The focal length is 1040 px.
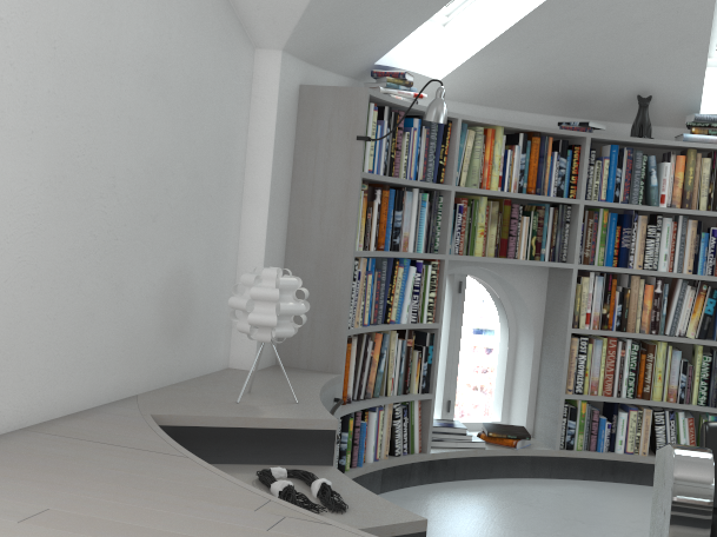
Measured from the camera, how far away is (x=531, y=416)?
6539mm

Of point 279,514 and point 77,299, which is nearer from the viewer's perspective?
point 279,514

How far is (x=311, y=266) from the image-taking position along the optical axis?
5.01 m

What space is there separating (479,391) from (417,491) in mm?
21459

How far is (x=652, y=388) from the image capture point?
20.7 feet

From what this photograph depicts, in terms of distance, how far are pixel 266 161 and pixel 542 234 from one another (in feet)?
6.79

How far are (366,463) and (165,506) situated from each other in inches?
116

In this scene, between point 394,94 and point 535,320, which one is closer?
point 394,94

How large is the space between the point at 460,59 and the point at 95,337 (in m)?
2.96

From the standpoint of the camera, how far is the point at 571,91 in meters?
6.23

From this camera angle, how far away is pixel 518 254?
614 cm

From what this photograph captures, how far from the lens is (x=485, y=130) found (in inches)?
234

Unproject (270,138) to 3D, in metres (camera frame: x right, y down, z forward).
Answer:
(-0.40, -0.59, 4.76)

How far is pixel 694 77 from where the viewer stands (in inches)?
240

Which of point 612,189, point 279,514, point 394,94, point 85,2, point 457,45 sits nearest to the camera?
point 279,514

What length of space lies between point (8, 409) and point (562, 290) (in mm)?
3880

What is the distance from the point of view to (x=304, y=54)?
4942 mm

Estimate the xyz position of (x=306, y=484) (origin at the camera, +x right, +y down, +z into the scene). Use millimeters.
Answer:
(-177, 739, 3568)

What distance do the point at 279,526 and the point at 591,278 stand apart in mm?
4097

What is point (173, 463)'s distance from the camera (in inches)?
118

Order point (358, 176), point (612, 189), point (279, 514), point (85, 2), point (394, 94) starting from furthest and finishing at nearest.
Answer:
point (612, 189), point (394, 94), point (358, 176), point (85, 2), point (279, 514)

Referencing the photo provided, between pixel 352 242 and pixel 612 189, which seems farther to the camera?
pixel 612 189

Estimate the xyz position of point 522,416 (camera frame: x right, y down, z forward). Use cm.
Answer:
(102, 93, 657)
